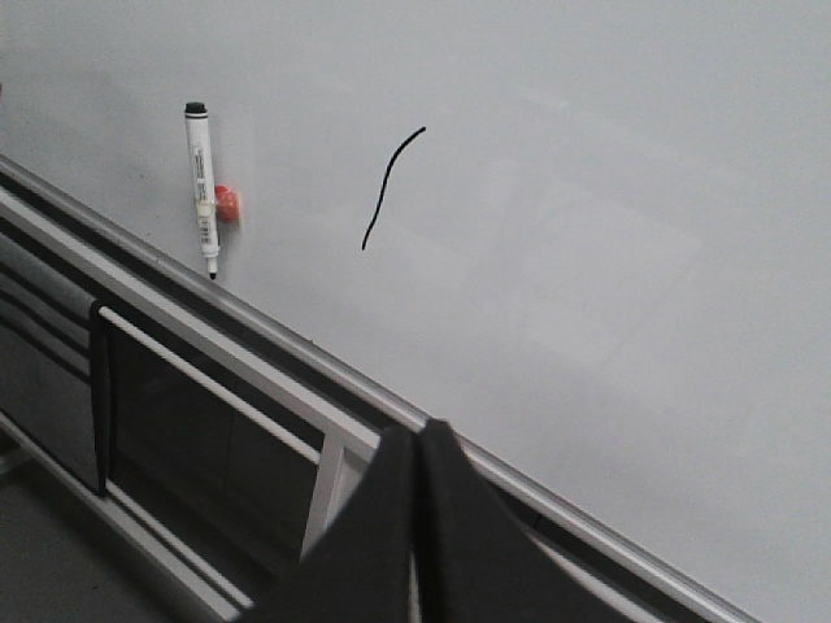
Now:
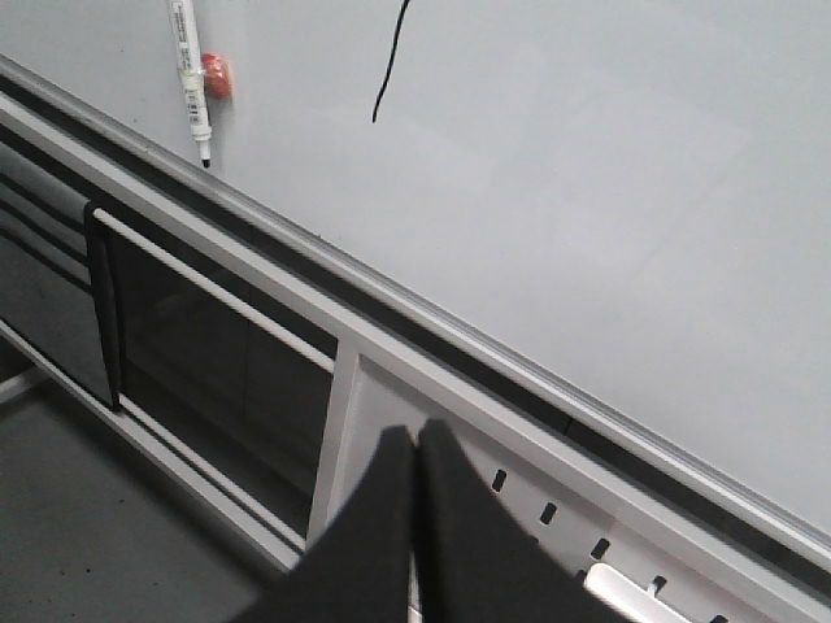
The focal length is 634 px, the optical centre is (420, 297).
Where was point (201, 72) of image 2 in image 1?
[215, 201]
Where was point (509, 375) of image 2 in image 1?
[478, 470]
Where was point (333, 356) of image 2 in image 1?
[319, 449]
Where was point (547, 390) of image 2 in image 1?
[511, 484]
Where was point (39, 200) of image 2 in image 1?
[47, 296]
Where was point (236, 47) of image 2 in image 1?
[246, 182]
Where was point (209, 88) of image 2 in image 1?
[220, 215]
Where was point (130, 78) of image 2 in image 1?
[147, 199]
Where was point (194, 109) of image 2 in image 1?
[205, 232]
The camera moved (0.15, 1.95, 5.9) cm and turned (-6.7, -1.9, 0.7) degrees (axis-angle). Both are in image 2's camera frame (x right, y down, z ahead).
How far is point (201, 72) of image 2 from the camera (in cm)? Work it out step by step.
Match in image 1: (215, 201)
Lens distortion: small
Without the rotation = (215, 201) rotated by (6.7, 1.9, -0.7) degrees = (232, 127)
Shift in y = 127 - 72 = 55 px
Pixels from centre = 127 - 297 = -170 px
Depth = (focal length * move down - pixels from centre * move ahead) / shift = (634 * 1.95 - (-170) * 5.9) / 55 = (1236.3 - (-1003)) / 55 = 2239.3 / 55 = 40.7 cm
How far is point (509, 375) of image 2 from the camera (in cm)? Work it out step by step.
Match in image 1: (478, 470)
Lens distortion: small
Without the rotation = (478, 470) rotated by (6.7, 1.9, -0.7) degrees = (499, 392)
Shift in y = 392 - 375 = 17 px
Pixels from centre = 392 - 297 = 95 px
Depth = (focal length * move down - pixels from centre * move ahead) / shift = (634 * 1.95 - 95 * 5.9) / 17 = (1236.3 - 560.5) / 17 = 675.8 / 17 = 39.8 cm
